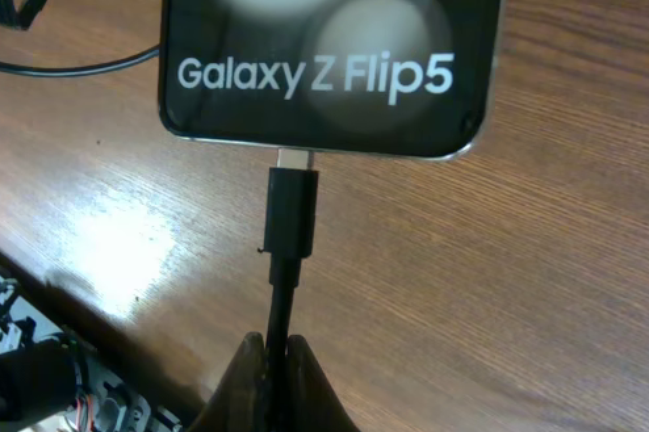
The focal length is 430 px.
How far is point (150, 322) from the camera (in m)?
0.373
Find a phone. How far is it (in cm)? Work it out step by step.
Pixel: (330, 55)
Endpoints: (160, 61), (494, 61)
Size in pixels = 494 - 160 = 334 px
Actual size ≈ 6.9 cm
Distance from the camera = focal length · actual size / size in pixels = 430 · 6.9 / 334 = 8.9 cm
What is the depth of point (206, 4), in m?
0.092
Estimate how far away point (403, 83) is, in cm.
7.6
